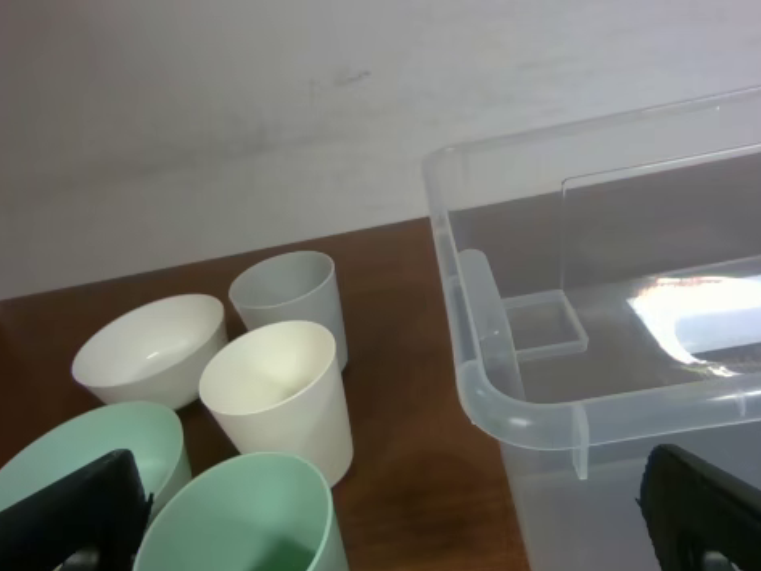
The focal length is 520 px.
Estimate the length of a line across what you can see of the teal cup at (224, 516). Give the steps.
True size ≈ 7.0 cm
Edge pixels: (160, 516), (333, 516)
Size in the image = 333 - 160 = 173 px
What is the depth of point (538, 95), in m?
0.568
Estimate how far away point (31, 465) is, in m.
0.317
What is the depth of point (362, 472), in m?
0.321
